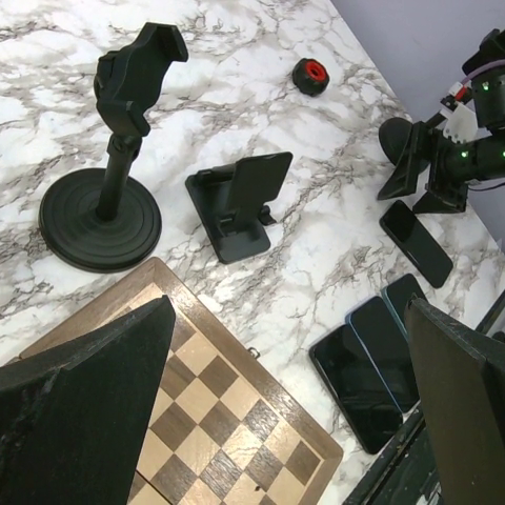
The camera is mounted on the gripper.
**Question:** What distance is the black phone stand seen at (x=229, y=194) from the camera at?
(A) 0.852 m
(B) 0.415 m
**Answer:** B

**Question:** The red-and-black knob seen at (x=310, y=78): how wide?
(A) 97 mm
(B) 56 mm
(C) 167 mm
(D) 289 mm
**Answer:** B

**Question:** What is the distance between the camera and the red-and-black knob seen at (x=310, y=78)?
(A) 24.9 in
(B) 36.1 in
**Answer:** A

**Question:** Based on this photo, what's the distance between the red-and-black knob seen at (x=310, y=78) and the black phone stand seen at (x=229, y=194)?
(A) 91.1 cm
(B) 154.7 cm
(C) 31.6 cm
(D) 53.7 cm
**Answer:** C

